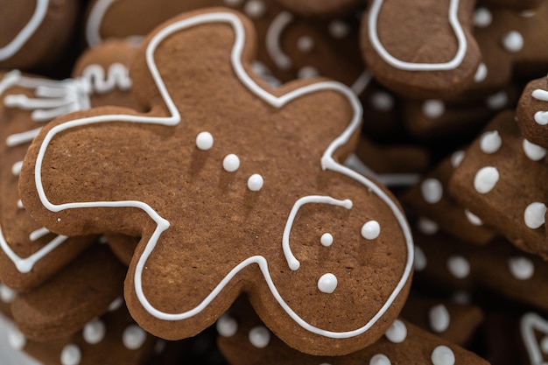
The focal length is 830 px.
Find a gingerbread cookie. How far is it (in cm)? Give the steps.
Pixel: (230, 195)
Edge pixels: (73, 114), (403, 300)
Size in pixels = √((403 - 73)² + (300 - 114)²) = 379 px
Real size ≈ 8.8 cm
Depth = focal length · real size / size in pixels = 830 · 8.8 / 379 = 19.3 cm
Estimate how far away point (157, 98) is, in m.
0.20
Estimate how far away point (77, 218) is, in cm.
18.6
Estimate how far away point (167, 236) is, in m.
0.19
